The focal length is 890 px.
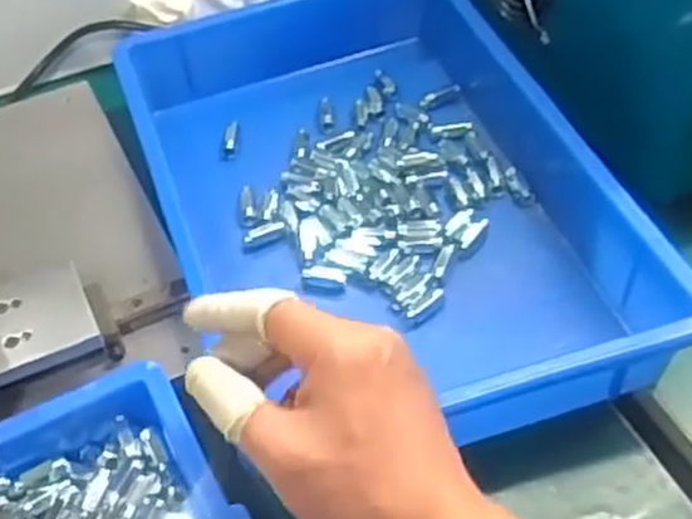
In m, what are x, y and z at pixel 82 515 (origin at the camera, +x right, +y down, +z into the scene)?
(-0.134, 0.130, 0.437)

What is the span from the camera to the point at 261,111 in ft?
2.147

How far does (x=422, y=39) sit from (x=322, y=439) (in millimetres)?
425

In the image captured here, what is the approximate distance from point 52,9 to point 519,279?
44.8cm

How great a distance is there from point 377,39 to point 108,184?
0.784ft

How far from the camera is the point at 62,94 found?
25.65 inches

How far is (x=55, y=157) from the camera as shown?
1.933ft

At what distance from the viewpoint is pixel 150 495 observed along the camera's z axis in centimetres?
43.4

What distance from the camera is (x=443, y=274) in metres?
0.542

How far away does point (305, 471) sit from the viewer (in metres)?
0.340

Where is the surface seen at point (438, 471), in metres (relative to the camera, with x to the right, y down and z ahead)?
(0.036, 0.084, 0.351)

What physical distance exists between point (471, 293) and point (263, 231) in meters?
0.137

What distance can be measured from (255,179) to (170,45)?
125 millimetres

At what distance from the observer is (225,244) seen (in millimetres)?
567

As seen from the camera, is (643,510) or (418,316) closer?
(643,510)

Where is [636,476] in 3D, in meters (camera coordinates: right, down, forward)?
(0.146, 0.111, 0.460)

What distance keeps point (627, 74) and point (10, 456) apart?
0.425m

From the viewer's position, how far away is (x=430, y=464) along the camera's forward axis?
0.350 m

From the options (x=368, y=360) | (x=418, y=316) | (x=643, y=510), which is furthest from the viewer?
(x=418, y=316)

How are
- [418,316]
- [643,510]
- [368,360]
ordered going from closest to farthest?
[368,360] < [643,510] < [418,316]

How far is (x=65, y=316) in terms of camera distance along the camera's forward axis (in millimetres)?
464

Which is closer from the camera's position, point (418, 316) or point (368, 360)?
point (368, 360)
